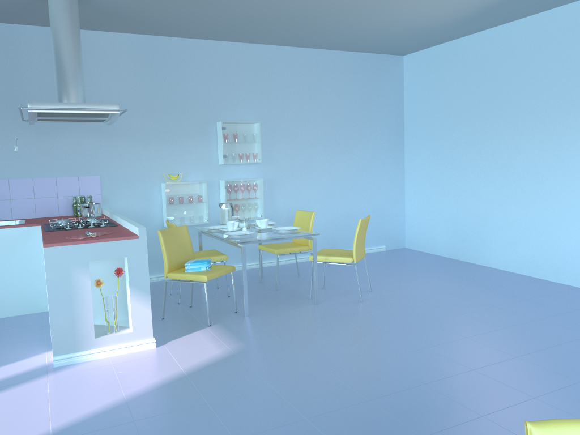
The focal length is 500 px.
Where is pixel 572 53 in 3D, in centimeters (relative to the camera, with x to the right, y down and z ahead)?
(247, -144, 440)

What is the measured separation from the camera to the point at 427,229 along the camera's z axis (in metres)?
6.27

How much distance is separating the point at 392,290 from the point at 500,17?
2813 mm

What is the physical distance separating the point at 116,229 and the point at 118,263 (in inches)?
9.9

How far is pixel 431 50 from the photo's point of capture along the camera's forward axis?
19.7 feet

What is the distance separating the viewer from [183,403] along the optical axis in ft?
8.25

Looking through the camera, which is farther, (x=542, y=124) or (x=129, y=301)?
(x=542, y=124)

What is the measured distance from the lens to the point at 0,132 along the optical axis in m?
4.52

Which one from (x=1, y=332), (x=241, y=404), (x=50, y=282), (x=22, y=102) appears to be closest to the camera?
(x=241, y=404)

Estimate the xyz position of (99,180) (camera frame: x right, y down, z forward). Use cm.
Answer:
(-186, -36, 491)

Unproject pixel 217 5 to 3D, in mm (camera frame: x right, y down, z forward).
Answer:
(-606, -1761, 4182)

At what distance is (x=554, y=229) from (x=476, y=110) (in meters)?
1.53

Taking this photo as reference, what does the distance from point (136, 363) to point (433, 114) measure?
452 centimetres

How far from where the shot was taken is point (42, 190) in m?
4.69

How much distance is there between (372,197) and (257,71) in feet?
7.06

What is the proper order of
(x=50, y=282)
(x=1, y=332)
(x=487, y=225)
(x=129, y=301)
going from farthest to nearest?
(x=487, y=225) → (x=1, y=332) → (x=129, y=301) → (x=50, y=282)

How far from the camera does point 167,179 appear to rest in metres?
5.23

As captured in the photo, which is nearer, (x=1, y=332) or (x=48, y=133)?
(x=1, y=332)

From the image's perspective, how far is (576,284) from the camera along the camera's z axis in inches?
175

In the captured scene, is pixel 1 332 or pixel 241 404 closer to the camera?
pixel 241 404

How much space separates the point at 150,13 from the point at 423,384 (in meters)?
3.66

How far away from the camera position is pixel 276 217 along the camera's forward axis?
583 cm

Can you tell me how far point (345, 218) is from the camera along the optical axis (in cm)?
626
